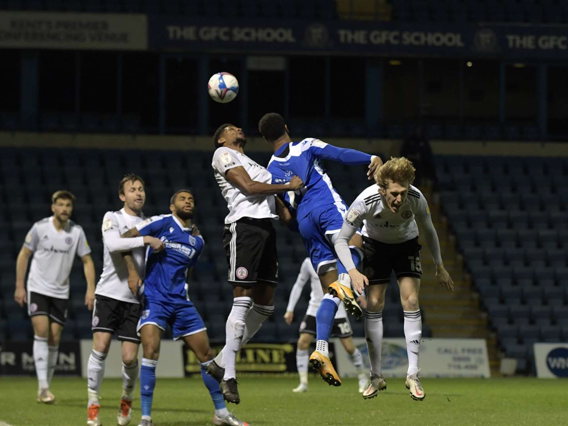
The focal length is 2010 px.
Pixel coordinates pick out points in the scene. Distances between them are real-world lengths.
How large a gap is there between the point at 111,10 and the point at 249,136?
477 centimetres

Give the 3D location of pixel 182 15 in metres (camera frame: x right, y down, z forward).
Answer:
(-2.55, -4.93, 50.29)

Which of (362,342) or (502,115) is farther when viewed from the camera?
(502,115)

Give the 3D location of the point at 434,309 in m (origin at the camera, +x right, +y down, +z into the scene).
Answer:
(3.29, 2.11, 44.08)

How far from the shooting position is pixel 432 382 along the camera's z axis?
3530 cm

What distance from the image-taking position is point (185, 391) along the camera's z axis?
29.9m

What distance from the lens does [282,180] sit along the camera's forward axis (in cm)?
1847

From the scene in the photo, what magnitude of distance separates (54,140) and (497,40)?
1170 cm

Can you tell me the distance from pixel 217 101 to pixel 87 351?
1737 centimetres

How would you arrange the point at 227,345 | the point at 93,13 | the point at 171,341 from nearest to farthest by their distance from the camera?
the point at 227,345 → the point at 171,341 → the point at 93,13

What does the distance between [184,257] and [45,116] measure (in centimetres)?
3263

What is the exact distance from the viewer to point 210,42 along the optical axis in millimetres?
50538

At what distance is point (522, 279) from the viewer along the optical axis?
43887mm

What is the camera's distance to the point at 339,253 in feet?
55.1

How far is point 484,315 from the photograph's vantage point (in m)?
43.0

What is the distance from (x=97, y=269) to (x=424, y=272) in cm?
819

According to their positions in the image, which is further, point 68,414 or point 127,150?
point 127,150

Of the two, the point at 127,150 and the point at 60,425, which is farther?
the point at 127,150

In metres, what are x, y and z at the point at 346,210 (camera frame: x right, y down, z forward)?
(0.57, -0.02, 18.51)

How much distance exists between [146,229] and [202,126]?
33413mm

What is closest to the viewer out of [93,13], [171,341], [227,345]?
[227,345]

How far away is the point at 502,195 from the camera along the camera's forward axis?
48.6 metres

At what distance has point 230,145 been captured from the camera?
62.6 ft
